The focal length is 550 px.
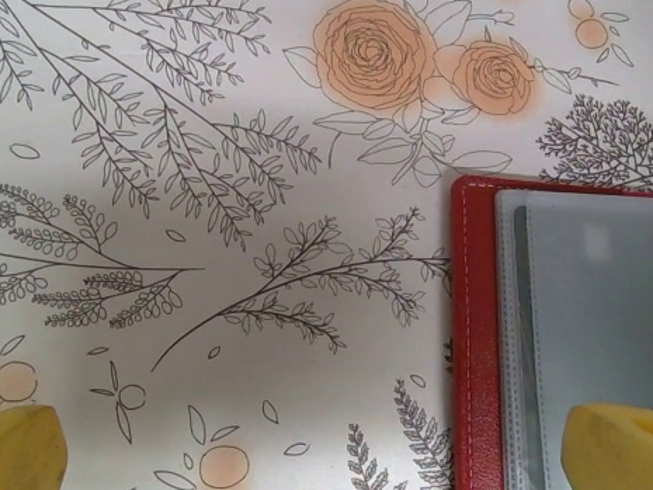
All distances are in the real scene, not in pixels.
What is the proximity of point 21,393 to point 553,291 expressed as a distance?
0.484 ft

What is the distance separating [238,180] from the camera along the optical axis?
15.8 cm

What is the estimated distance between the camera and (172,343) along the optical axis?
0.486ft

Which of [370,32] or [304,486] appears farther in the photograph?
[370,32]

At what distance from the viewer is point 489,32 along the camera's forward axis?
7.13 inches

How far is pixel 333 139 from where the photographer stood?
0.543 ft

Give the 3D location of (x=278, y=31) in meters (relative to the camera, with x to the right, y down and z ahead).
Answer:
(-0.015, -0.066, 0.168)

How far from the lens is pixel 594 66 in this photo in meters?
0.186

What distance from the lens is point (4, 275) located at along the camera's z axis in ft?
0.470

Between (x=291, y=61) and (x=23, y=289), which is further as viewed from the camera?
(x=291, y=61)

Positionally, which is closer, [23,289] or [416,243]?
[23,289]

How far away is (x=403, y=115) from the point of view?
0.171 metres

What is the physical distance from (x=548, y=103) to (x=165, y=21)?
126mm

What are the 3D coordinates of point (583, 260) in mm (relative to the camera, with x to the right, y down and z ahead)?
(76, 5, 162)

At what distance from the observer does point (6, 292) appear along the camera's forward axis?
5.62 inches

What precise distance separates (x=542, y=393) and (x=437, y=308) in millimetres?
37

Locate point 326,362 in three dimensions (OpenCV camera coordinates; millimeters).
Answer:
(0, 33, 155)

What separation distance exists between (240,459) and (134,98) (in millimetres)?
105

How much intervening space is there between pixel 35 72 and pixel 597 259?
0.565 feet

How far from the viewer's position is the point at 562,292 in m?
0.160

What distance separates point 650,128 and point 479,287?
8.9 centimetres
